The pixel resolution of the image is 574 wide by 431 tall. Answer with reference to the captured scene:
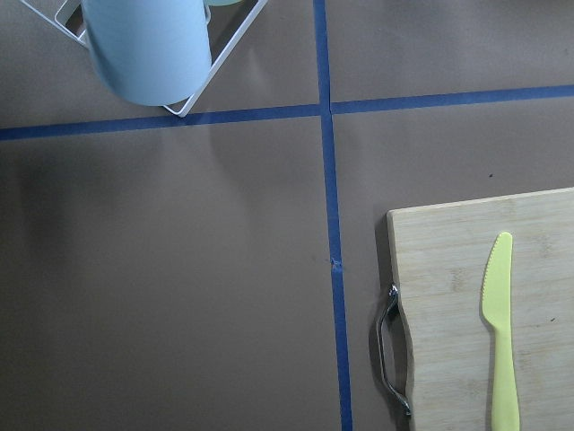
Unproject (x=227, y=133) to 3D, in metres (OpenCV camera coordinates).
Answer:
(-0.048, -0.068, 0.335)

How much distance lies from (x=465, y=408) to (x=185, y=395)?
22.8cm

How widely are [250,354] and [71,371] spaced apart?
0.481 feet

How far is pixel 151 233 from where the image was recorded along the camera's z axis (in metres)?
0.337

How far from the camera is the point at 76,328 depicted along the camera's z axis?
338 mm

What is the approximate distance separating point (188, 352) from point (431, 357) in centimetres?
19.6

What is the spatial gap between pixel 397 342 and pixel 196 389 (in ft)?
0.557

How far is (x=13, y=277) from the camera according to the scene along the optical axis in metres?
0.336

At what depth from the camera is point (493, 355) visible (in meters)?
0.334

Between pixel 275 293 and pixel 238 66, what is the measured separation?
0.185m

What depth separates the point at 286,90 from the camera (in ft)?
1.100

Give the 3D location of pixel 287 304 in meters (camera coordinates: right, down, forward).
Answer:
(0.000, 0.071, 0.341)

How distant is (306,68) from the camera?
1.099ft

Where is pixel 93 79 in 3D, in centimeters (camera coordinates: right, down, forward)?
(-15.5, -11.1, 33.4)

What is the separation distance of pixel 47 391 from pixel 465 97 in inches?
16.41

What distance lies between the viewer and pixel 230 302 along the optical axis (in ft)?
1.116

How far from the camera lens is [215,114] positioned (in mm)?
335

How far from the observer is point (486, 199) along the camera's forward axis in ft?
1.085
